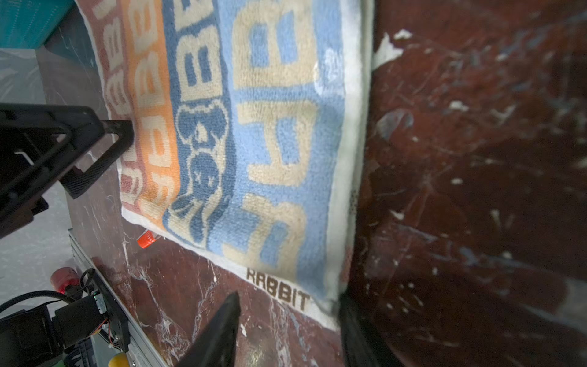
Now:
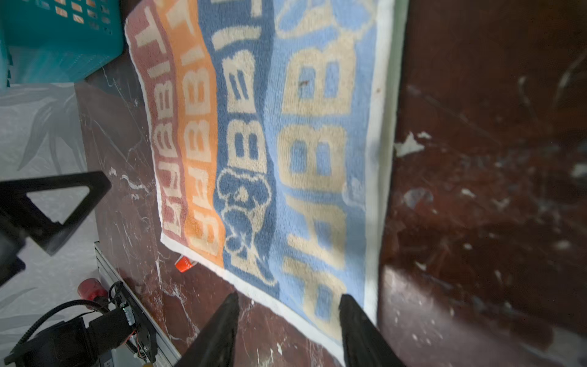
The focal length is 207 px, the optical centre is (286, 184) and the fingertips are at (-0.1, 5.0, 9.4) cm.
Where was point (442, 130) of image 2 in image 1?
[426, 21]
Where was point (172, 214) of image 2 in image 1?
[130, 183]
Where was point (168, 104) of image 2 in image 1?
[118, 47]
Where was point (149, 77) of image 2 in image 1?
[95, 19]
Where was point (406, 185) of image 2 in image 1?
[380, 109]
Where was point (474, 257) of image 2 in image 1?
[464, 195]
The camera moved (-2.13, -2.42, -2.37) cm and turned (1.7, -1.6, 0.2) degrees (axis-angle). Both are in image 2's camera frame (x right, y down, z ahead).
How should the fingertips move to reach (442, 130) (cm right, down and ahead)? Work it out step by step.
Match in image 1: (426, 21)
Lens distortion: small
Without the rotation = (426, 21) rotated by (-1.7, 1.6, -0.2) degrees = (431, 27)
Shift in y = 27 - 130 = -103 px
Pixels from centre = 27 - 184 = -157 px
Depth = (focal length × move down - pixels from centre × move ahead) / shift = (207 × (-2.42) - (-157) × (-2.37)) / (-103) = (-500.94 - 372.09) / (-103) = -873.03 / (-103) = 8.5 cm
Right of the camera = (x - centre x) × depth / focal length = (442 - 286) × 8.5 / 207 = 6.4 cm
Down from the camera = (y - centre y) × depth / focal length = (130 - 184) × 8.5 / 207 = -2.2 cm
From the fingertips = (right, down, depth) - fingertips = (6.4, -2.2, 8.5) - (-0.1, 5.0, 9.4) = (6.5, -7.2, -0.9) cm
Would the fingertips close on that exact spot? no
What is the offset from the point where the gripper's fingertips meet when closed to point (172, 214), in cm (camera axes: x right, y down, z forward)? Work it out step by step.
Match in image 1: (130, 183)
Lens distortion: small
Without the rotation = (130, 183) rotated by (-1.7, 1.6, -0.2) degrees = (139, 190)
Shift in x = 139 - 172 = -33 px
Pixels from centre = 139 - 286 = -147 px
Depth = (focal length × move right - pixels from centre × move ahead) / shift = (207 × (-2.13) - (-147) × (-2.37)) / (-33) = (-440.91 - 348.39) / (-33) = -789.3 / (-33) = 23.9 cm
Right of the camera ≈ -13.1 cm
Down from the camera ≈ 3.2 cm
From the fingertips = (right, down, depth) - fingertips = (-13.1, 3.2, 23.9) - (-0.1, 5.0, 9.4) = (-13.0, -1.8, 14.5) cm
Would the fingertips close on that exact spot? no
